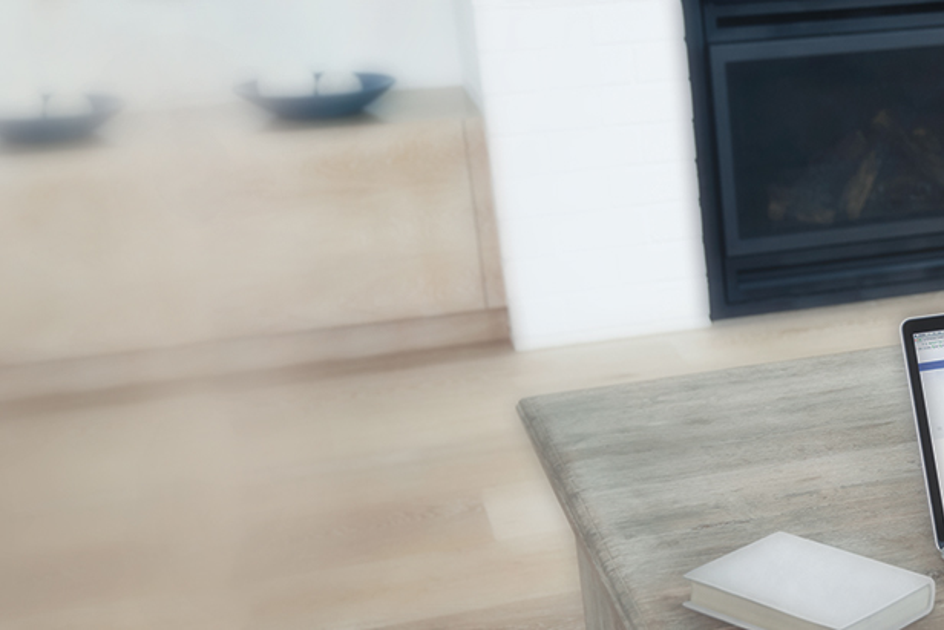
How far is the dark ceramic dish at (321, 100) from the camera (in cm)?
342.0
